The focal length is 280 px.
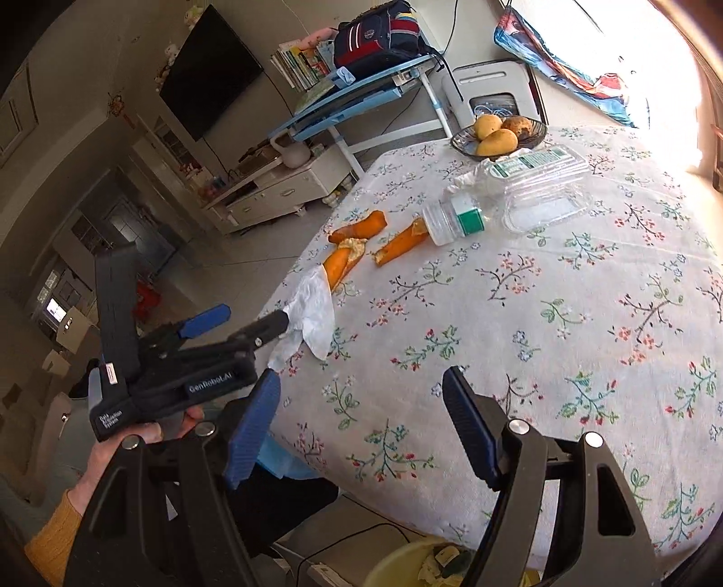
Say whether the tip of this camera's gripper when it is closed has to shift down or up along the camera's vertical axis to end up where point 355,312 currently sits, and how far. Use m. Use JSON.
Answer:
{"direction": "up", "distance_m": 0.029}

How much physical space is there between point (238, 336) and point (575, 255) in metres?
0.26

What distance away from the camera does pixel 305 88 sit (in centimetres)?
108.9

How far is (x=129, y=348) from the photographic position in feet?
0.37

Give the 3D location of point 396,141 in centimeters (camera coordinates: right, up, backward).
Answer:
(19.5, 89.9, -134.2)

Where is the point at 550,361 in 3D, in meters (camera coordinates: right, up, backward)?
(0.115, -0.036, -0.138)

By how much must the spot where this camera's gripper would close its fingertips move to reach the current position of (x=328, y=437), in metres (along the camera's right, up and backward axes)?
(-0.025, -0.059, -0.052)

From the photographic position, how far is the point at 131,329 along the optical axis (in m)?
0.12

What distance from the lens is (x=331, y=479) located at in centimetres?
17.1

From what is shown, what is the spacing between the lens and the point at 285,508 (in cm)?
32.1

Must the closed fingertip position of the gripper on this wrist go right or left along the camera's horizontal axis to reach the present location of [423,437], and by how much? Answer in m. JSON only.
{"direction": "right", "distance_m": 0.036}

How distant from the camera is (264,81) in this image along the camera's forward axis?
127.4cm

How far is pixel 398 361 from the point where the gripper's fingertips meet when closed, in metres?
0.07

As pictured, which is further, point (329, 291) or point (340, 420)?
point (329, 291)

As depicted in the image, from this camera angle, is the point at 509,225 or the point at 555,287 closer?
the point at 555,287

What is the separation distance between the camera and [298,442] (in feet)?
0.64

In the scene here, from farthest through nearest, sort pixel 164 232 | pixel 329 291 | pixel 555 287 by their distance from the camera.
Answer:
pixel 164 232 > pixel 329 291 > pixel 555 287

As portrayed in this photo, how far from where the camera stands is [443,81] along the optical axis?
80.7 cm

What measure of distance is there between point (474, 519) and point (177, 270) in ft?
13.13

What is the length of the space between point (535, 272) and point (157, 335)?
314 millimetres

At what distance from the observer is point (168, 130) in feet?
7.12

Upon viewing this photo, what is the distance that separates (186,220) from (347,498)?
14.560 ft

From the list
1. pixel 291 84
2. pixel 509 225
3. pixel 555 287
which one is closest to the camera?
pixel 555 287

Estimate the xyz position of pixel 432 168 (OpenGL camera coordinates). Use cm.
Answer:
(10.4, 19.9, -36.5)

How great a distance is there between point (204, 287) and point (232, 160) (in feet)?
3.82

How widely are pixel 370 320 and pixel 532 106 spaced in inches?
44.10

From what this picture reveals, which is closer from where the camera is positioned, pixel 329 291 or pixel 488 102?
pixel 329 291
